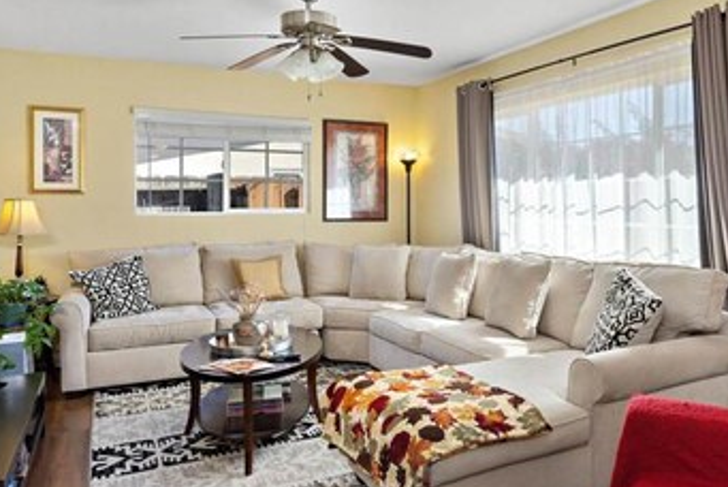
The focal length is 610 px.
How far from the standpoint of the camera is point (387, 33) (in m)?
4.28

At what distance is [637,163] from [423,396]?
2.14m

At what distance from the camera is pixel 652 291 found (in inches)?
113

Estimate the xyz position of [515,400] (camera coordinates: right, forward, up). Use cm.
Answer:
(60, 237, -61)

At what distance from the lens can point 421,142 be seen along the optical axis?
621cm

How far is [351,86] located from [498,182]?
76.0 inches

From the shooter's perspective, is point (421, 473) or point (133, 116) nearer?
point (421, 473)

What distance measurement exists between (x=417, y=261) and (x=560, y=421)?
3013 millimetres

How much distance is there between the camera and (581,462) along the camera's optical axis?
95.5 inches

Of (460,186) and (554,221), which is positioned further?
(460,186)

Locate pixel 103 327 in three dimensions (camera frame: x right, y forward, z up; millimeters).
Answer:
(-1686, 4356, -546)

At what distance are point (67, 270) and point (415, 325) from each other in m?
2.90

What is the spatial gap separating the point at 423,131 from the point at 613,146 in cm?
264

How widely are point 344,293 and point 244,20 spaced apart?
250 cm

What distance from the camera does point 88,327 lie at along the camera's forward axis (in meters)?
4.36

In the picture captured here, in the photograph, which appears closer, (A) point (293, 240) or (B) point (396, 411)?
(B) point (396, 411)

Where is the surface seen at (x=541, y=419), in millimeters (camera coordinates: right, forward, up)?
(678, 2280, -661)

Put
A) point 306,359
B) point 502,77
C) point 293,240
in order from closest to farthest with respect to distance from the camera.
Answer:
point 306,359 → point 502,77 → point 293,240

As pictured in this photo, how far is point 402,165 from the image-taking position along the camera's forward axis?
20.6ft

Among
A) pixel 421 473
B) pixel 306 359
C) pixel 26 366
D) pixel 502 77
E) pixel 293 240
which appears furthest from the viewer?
pixel 293 240

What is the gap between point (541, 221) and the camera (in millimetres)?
4467

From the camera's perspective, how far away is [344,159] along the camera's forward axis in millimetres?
6068

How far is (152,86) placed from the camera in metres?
5.40
